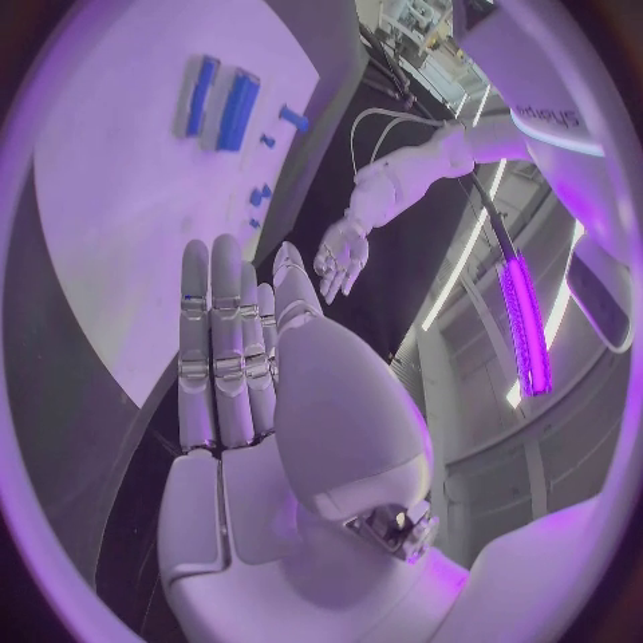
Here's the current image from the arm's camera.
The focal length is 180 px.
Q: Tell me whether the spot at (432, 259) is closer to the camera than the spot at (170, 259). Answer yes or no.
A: no
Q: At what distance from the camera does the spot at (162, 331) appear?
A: roughly 19.8 cm
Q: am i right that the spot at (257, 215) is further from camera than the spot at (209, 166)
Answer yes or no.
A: yes
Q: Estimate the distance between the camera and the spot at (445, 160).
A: roughly 33.7 cm
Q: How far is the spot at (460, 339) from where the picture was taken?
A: roughly 241.5 cm
